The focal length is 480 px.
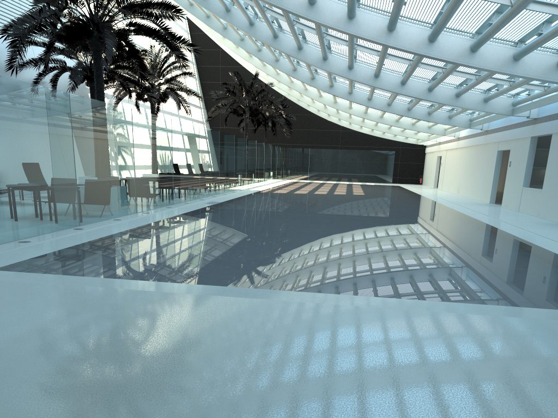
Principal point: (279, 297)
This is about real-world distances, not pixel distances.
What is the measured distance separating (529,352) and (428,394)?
138cm

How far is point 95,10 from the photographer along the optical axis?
1208cm

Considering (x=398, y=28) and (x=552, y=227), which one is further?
(x=552, y=227)

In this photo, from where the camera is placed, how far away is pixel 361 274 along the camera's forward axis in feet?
22.4

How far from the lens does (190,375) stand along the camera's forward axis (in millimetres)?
3339

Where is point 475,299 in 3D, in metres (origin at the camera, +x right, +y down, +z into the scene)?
(2.36, 0.03, 5.71)

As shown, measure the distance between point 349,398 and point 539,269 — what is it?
19.5 ft

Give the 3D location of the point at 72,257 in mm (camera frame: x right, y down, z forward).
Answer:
(-3164, -616, 7288)

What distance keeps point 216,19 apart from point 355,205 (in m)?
10.8

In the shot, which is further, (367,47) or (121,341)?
(367,47)

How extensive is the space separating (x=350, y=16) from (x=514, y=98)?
331 inches

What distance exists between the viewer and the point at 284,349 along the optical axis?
3873mm

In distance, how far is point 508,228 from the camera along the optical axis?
496 inches

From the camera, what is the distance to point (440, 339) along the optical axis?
420cm

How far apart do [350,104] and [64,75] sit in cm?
1452

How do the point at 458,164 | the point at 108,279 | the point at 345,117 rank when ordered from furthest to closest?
the point at 345,117 > the point at 458,164 > the point at 108,279

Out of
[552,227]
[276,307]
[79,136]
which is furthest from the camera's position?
[552,227]

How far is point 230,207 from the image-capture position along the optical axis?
52.3 feet

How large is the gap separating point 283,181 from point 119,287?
33693 millimetres

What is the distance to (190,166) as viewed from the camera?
16.9 metres

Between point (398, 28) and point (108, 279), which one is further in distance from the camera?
point (398, 28)

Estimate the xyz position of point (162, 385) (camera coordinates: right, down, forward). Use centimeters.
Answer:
(-78, 59, 318)

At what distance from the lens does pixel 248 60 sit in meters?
28.4
